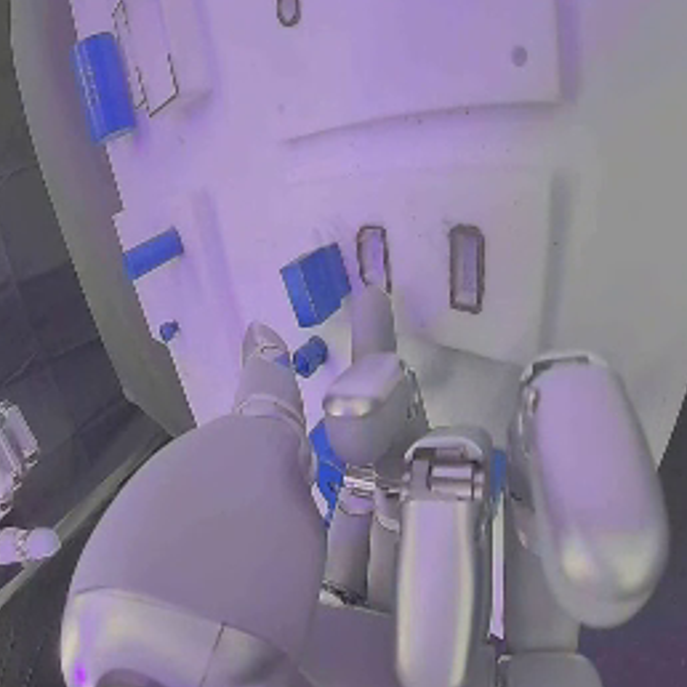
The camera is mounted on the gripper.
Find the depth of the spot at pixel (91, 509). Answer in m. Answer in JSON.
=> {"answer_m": 0.950}
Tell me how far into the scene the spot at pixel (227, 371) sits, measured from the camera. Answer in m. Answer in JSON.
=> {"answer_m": 0.257}
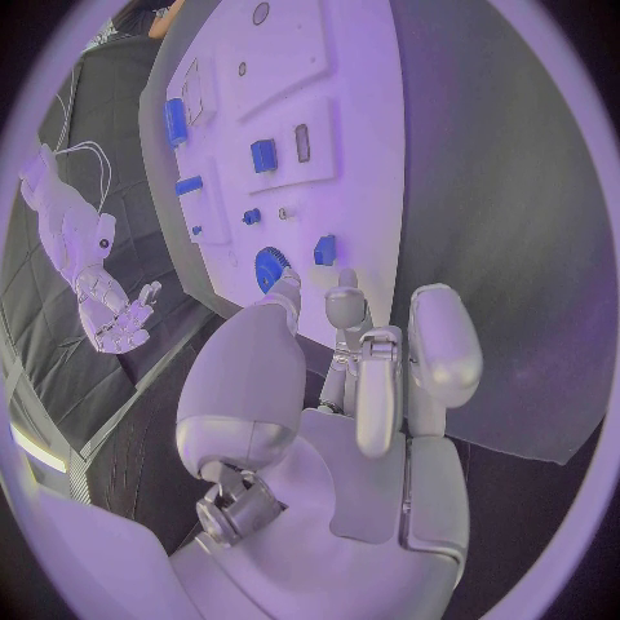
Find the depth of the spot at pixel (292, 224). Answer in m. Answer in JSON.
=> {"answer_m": 0.172}
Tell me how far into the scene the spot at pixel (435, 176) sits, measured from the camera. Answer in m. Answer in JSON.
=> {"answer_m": 0.088}
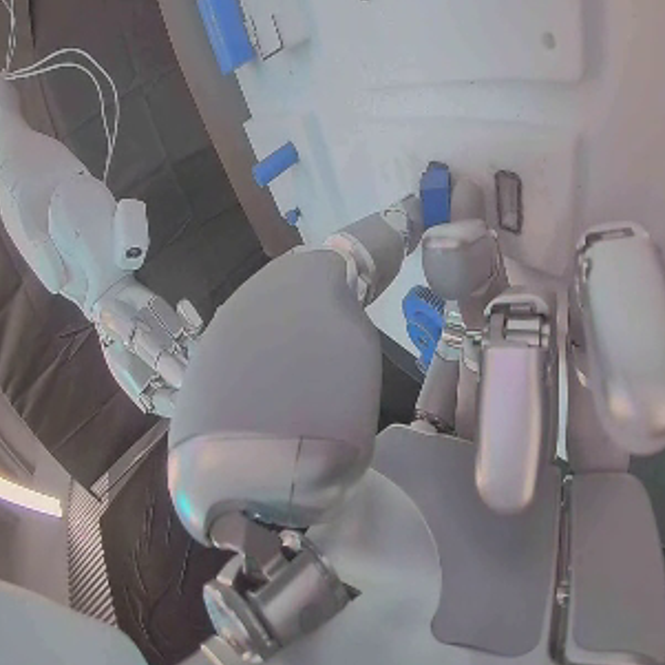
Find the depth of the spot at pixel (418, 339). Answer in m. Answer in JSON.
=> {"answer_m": 0.234}
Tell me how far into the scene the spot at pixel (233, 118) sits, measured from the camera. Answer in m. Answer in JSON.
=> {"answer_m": 0.378}
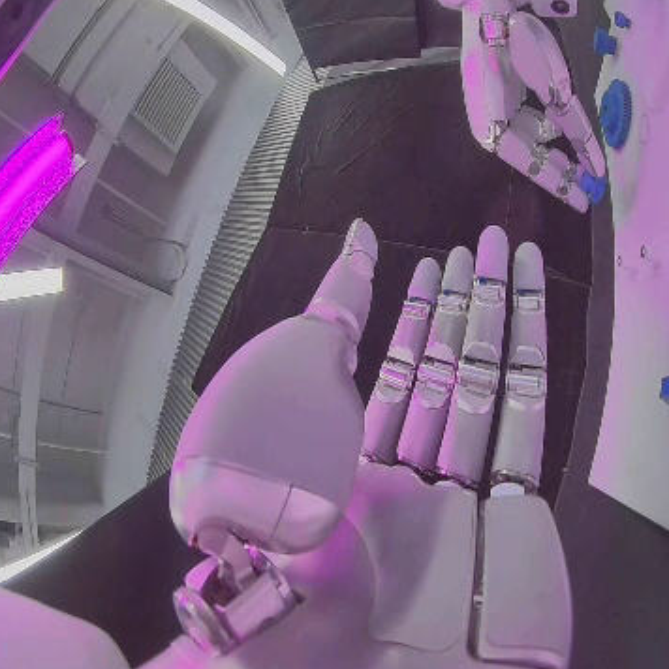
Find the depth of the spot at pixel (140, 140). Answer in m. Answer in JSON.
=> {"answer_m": 1.238}
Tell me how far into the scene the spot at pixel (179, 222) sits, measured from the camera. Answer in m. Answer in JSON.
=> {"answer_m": 1.550}
